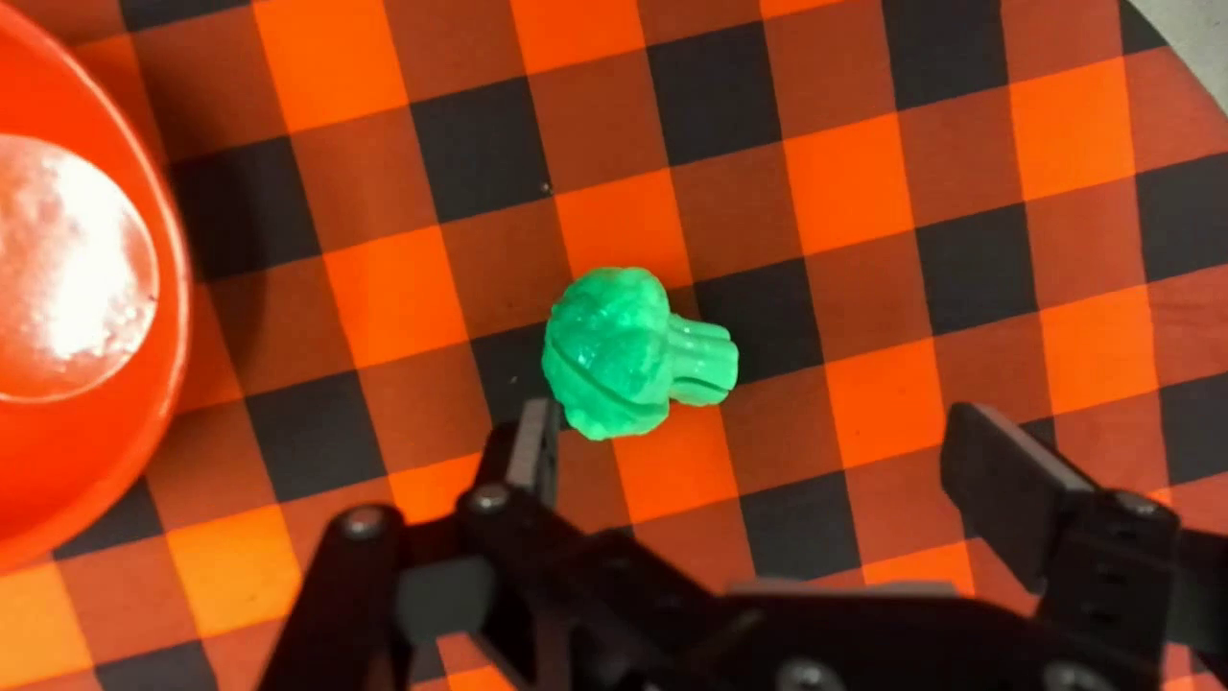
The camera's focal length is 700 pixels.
1. What depth does the camera see the green block located at [614, 354] at? Reply in plain English.
The photo places the green block located at [614, 354] at a depth of 20.7 cm.
2. How wide is the green block located at [614, 354] from the gripper's point of view? Reply in plain English.
The green block located at [614, 354] has a width of 5.0 cm.
